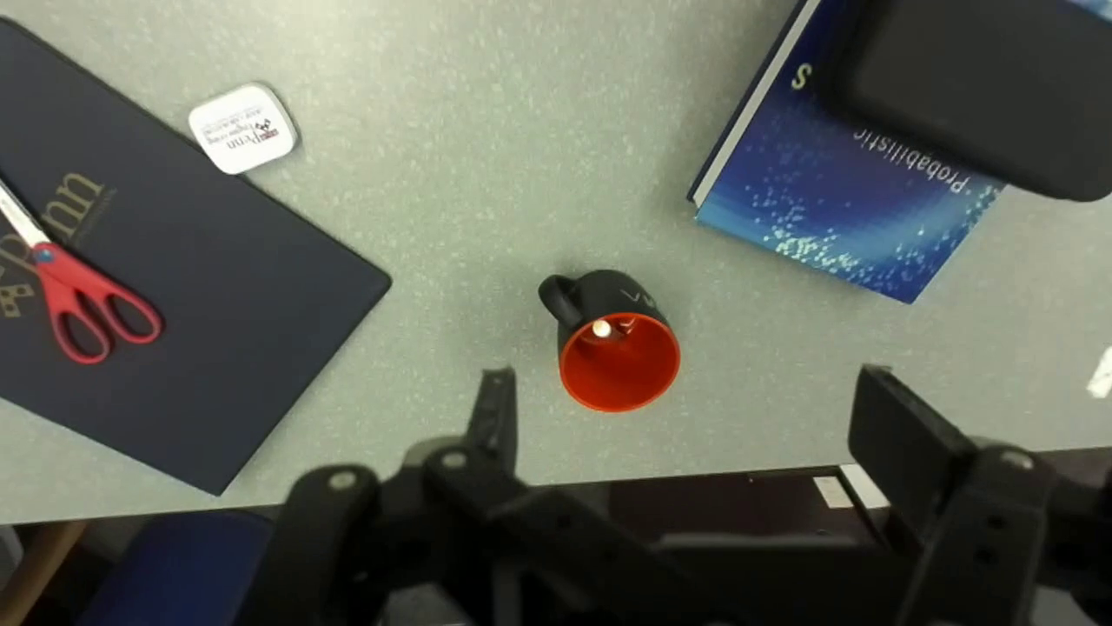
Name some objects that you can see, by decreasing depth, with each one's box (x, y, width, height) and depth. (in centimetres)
black and orange mug: [539, 270, 141, 143]; 52.9 cm
black case: [0, 21, 390, 473]; 49.5 cm
blue book: [689, 0, 314, 303]; 46.8 cm
red-handled scissors: [0, 181, 162, 183]; 45.8 cm
black case: [823, 0, 289, 201]; 38.0 cm

